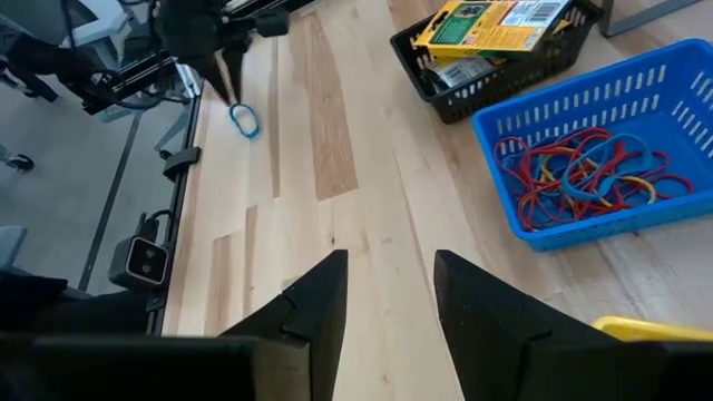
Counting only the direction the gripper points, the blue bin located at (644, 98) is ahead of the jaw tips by 186 millimetres.
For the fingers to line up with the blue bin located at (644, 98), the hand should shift 206 millimetres to the right.
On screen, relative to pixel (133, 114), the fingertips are lower.
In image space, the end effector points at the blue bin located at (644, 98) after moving up.
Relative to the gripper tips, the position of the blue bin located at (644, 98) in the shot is higher.
